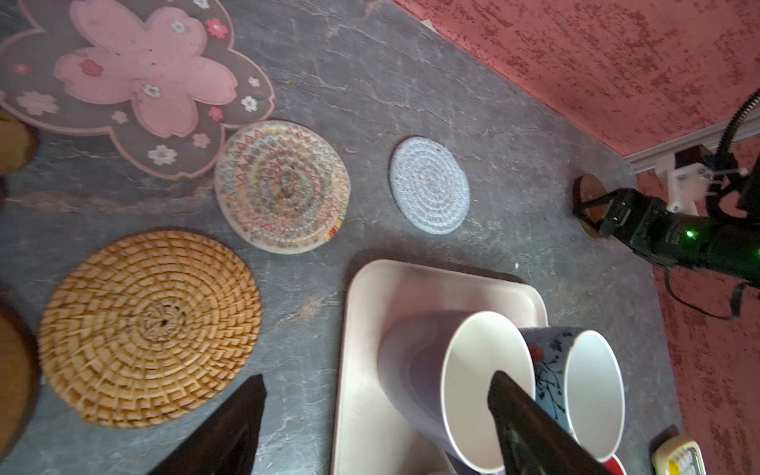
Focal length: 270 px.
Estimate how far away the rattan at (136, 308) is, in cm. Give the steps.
Physical size ≈ 10.6 cm
Opposite edges: (96, 252), (204, 403)
Size in pixels = √((204 - 96)² + (403 - 252)²) = 186 px
Depth = focal length × physical size / size in pixels = 270 × 10.6 / 186 = 15.4 cm
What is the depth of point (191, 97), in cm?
20.0
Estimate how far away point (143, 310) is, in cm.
16.2
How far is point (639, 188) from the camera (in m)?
0.651
